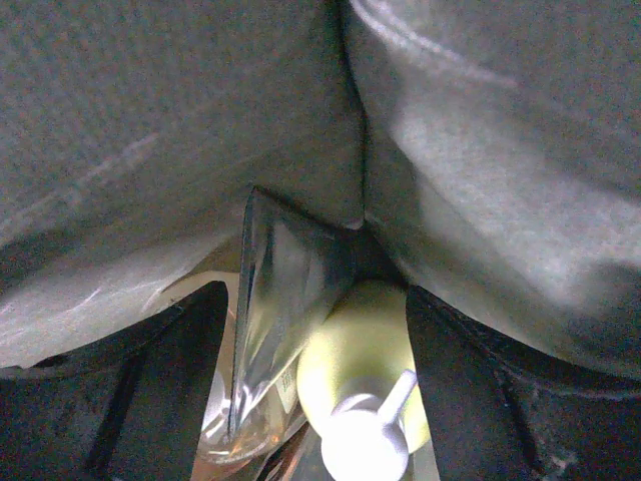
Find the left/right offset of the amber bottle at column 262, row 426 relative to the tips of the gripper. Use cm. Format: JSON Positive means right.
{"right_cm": -2.7}
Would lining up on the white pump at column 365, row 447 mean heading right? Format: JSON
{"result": true}
